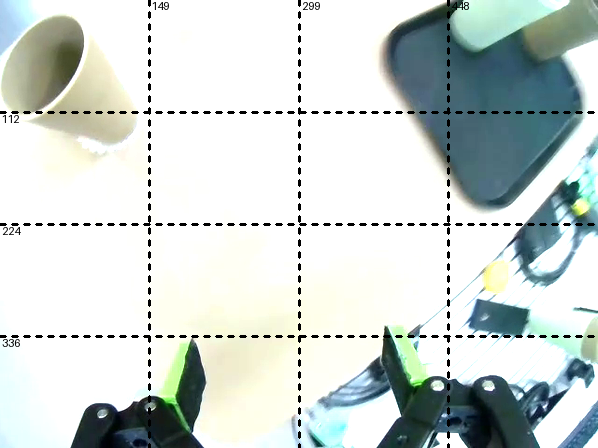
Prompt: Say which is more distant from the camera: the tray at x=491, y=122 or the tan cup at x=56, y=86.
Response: tray

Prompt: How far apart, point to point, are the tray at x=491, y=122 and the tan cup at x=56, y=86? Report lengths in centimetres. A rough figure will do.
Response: 50

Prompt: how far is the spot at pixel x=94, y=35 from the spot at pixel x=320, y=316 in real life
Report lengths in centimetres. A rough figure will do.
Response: 44

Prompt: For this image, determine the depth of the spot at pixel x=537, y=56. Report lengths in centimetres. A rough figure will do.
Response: 38

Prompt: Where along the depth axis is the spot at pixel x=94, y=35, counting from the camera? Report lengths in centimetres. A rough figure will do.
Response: 32

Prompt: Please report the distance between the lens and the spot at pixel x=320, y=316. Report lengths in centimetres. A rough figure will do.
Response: 36

